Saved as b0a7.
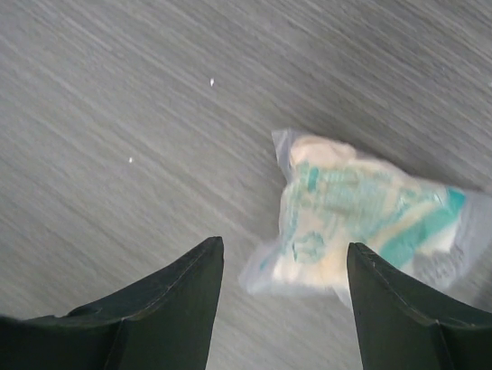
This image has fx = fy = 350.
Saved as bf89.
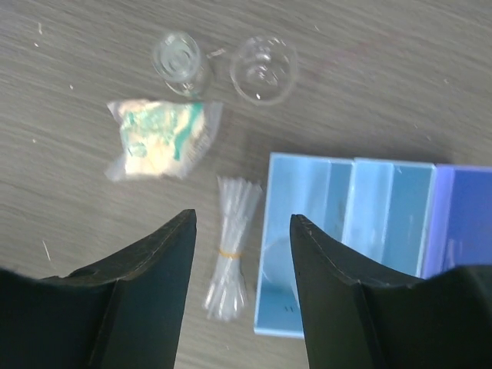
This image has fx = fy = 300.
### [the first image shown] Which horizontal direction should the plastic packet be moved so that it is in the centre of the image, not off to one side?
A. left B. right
A.

